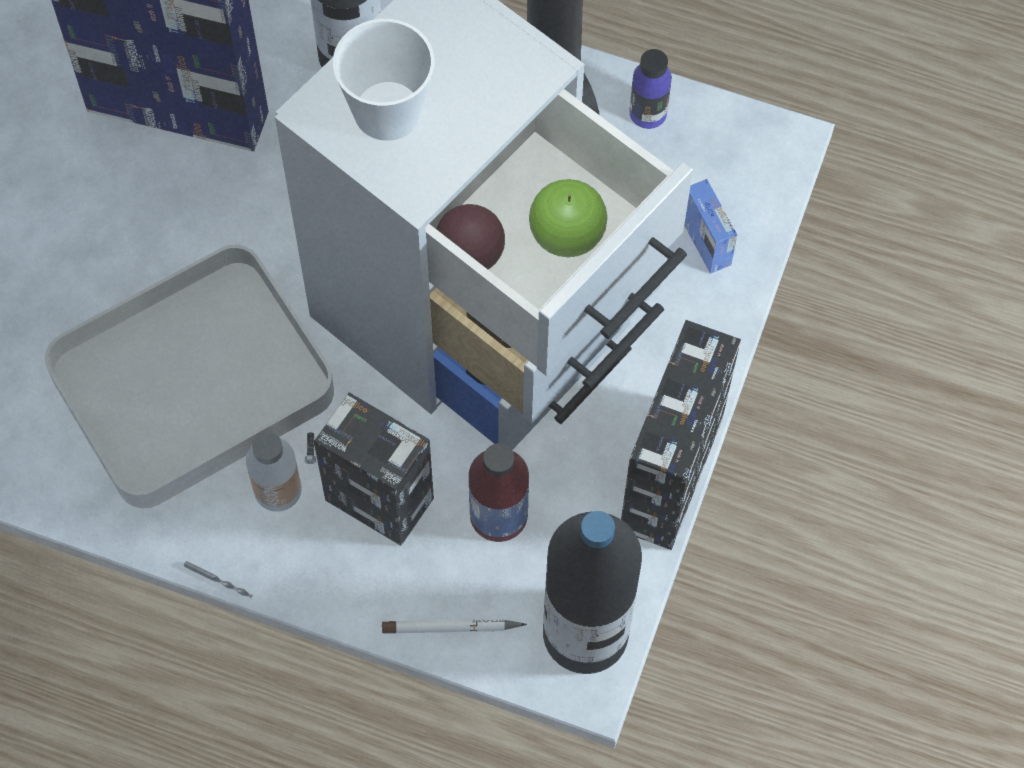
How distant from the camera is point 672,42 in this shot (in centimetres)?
330.6

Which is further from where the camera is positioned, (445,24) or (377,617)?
(377,617)

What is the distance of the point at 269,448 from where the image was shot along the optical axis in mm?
2250

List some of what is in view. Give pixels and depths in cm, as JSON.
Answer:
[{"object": "ball", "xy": [475, 232], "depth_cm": 209.0}]

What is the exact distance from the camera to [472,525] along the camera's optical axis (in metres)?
2.342

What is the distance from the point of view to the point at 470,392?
230.2 cm

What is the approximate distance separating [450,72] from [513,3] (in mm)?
1284

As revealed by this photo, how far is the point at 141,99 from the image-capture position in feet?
8.148

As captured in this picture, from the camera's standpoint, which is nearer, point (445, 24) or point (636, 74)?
point (445, 24)

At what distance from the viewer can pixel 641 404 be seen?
2.403 meters

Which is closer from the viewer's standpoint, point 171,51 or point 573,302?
point 573,302

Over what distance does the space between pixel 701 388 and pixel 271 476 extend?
44.3 cm

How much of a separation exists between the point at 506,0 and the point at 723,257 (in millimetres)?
1019

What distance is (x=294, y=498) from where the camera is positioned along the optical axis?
2.341 m

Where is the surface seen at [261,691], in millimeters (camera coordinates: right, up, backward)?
(-323, -397, -2903)

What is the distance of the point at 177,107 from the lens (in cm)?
247.8

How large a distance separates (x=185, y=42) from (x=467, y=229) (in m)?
0.446

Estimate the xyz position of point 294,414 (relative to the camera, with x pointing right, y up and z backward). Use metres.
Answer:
(-0.228, -0.032, -2.359)
